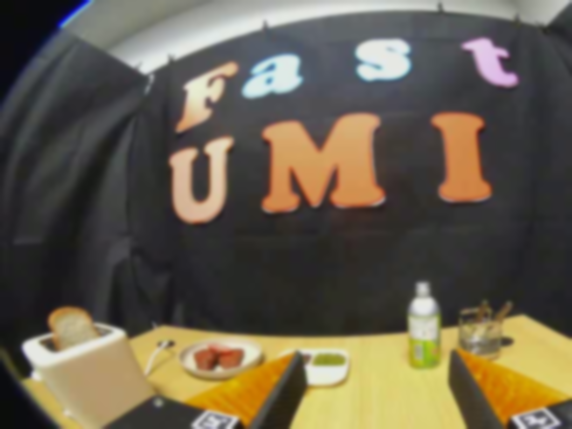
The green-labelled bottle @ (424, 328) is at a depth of 0.42 meters.
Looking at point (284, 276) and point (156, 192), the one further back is point (156, 192).
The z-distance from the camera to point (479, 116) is 0.65 meters.
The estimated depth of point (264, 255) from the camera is 0.88 meters.
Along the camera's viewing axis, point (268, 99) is 0.92 meters out.
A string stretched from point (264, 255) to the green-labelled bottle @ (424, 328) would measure 0.56 meters.
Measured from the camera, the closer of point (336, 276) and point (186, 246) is point (336, 276).
